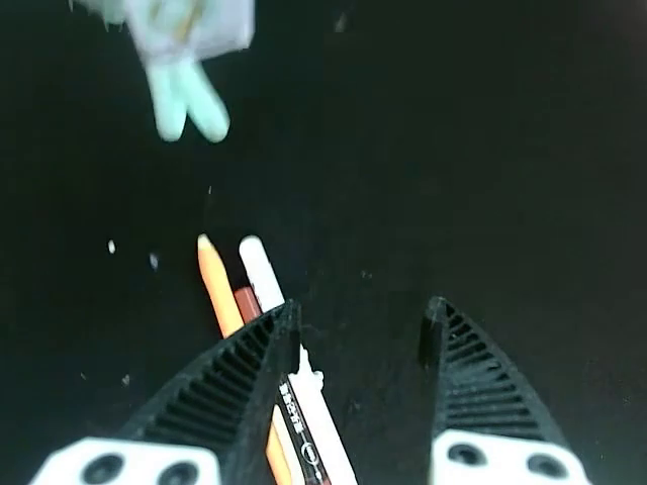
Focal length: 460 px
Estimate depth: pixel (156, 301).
Depth: 9.3 inches.

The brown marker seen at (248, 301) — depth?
9.5 inches from the camera.

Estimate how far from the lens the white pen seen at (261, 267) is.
I'd say 9.8 inches.

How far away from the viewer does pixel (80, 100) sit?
Looks like 9.6 inches.

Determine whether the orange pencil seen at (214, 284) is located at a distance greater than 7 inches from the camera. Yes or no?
Yes

